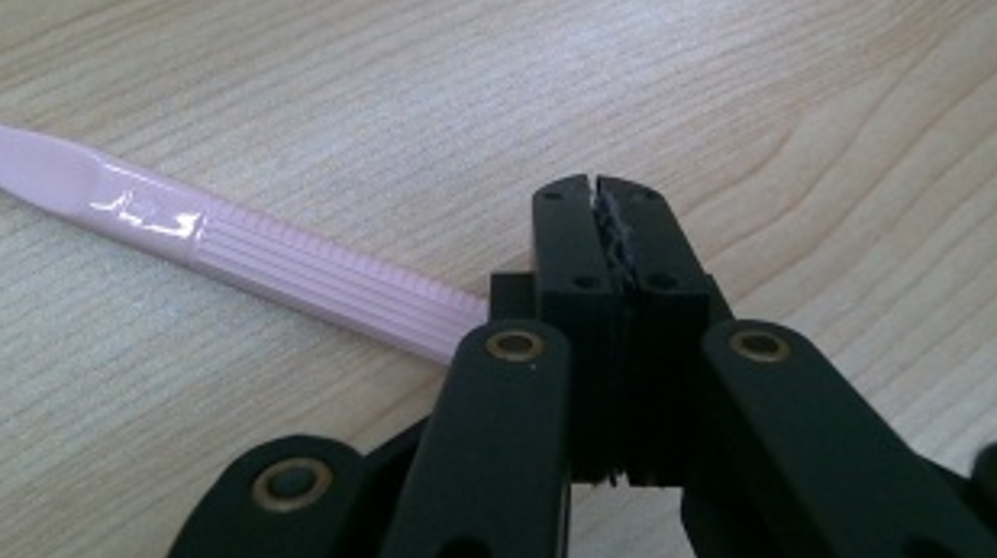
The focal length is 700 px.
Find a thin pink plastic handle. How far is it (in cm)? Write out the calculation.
Position in the image: (243, 253)
Endpoints: (142, 246), (166, 183)
Size in pixels = sqrt((166 - 142)**2 + (246 - 183)**2) = 67 px
Physical size ~ 1.1 cm
Distance = focal length * physical size / size in pixels = 700 * 1.1 / 67 = 11.5 cm
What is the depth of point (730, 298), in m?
0.13
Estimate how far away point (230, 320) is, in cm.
11.5
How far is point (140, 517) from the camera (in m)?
0.11
